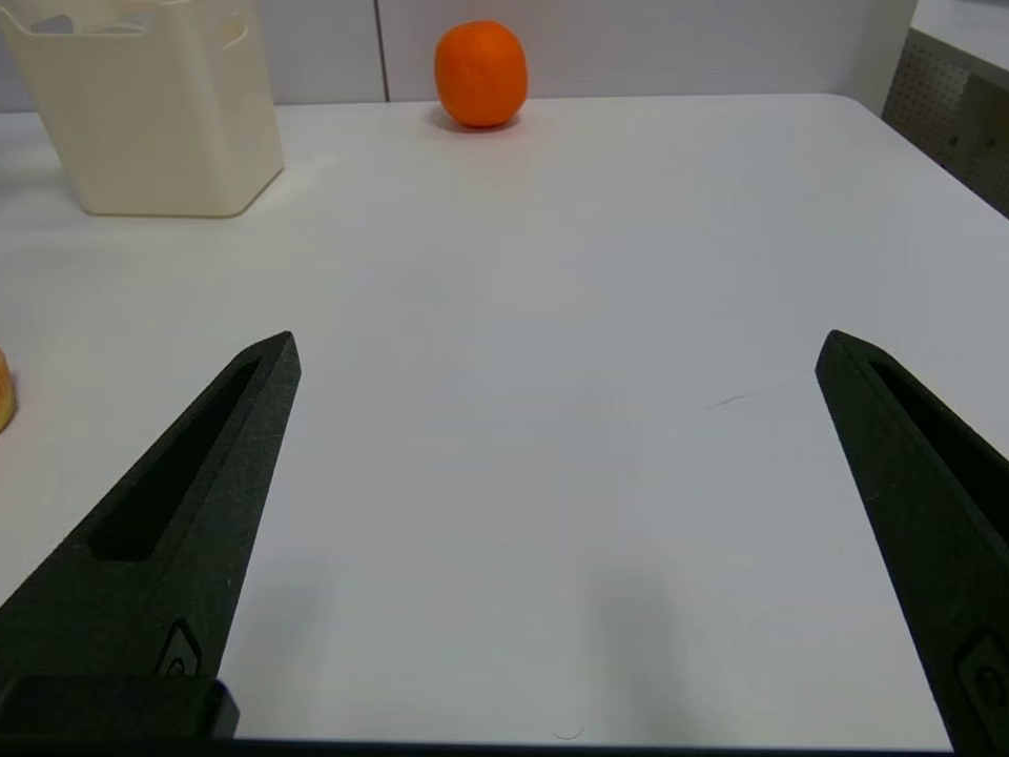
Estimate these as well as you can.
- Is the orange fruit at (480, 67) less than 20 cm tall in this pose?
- yes
